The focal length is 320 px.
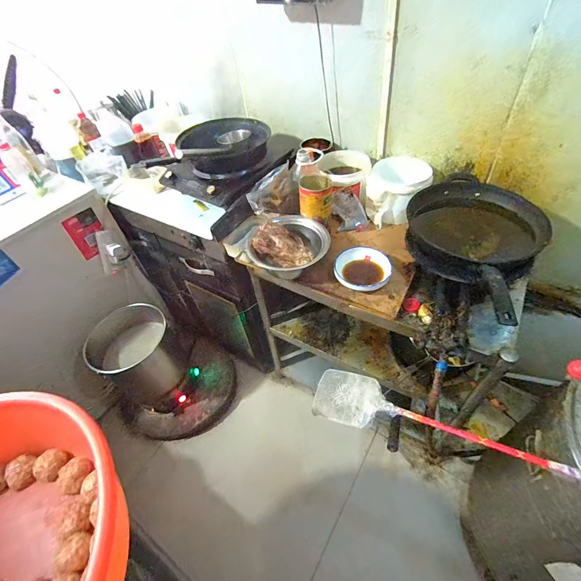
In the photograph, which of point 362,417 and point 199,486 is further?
point 199,486

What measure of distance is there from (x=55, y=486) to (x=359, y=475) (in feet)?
3.686

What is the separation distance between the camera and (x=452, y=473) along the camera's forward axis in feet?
4.313

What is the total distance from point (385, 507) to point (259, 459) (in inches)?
22.36

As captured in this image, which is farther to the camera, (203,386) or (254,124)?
(203,386)

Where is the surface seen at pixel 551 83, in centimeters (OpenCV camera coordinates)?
(65.4, -51.8, 78.3)

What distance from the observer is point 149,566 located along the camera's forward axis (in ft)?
3.263

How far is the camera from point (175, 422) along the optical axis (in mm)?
1463

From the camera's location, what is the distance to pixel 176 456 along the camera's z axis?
1420mm

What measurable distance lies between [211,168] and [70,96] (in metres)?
1.432

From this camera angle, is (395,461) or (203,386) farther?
(203,386)

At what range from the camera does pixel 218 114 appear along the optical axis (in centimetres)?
141.1

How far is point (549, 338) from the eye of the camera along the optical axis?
1254 millimetres

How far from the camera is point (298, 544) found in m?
1.294

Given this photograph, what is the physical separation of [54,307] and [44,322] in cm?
6.6

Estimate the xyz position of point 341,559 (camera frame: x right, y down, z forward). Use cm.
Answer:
(19.9, 105.1, 125.2)

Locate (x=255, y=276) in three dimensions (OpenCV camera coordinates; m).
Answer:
(-0.123, -0.051, 1.110)

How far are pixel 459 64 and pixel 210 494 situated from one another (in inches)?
70.22

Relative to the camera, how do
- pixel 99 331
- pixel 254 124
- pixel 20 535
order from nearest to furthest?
pixel 20 535, pixel 254 124, pixel 99 331

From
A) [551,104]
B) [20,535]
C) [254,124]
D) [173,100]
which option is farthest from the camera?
[173,100]

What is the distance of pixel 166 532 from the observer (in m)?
1.275

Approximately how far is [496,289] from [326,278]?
17.54 inches

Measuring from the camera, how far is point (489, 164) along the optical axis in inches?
38.81
